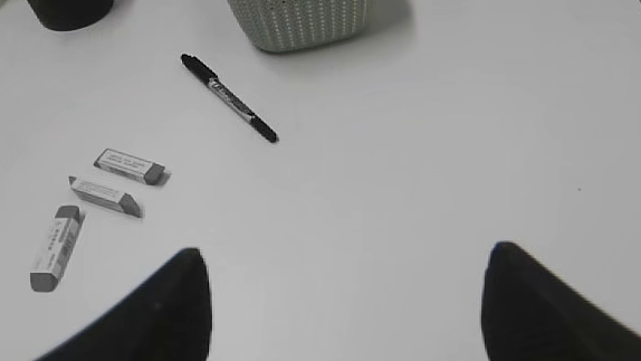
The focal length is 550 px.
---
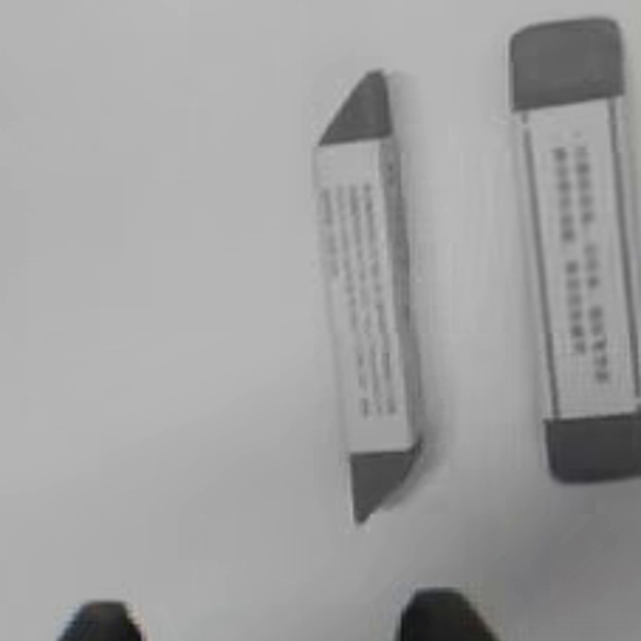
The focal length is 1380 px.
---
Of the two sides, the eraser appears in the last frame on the right.
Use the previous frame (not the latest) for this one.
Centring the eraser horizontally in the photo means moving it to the right.
